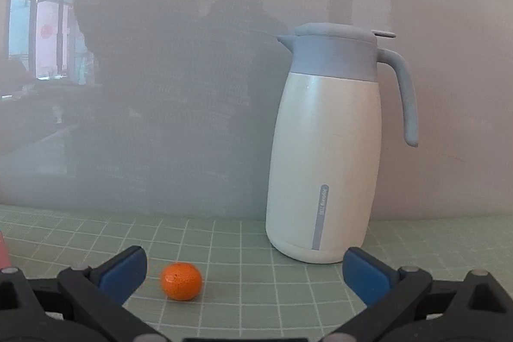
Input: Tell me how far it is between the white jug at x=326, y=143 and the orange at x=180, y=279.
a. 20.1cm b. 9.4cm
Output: a
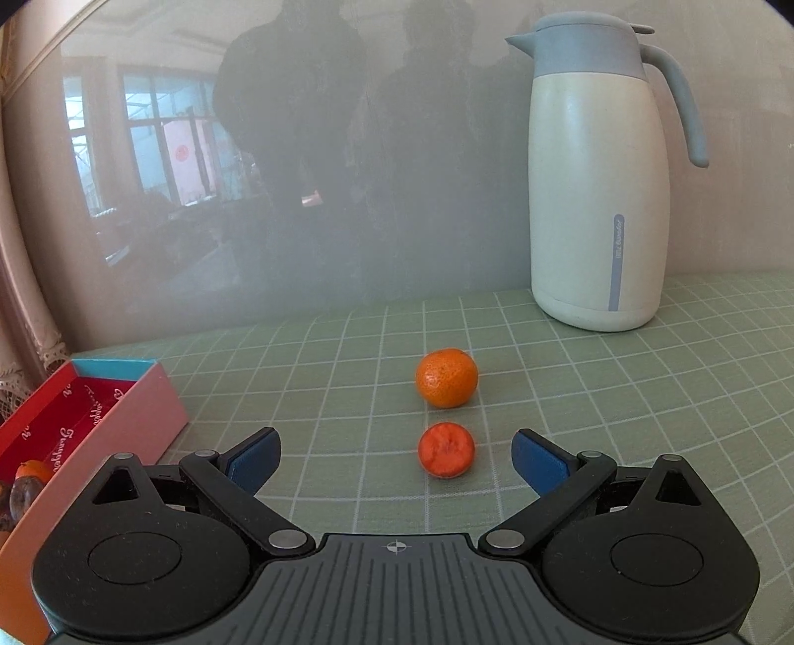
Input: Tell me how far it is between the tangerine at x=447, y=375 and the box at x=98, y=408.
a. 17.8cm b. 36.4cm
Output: b
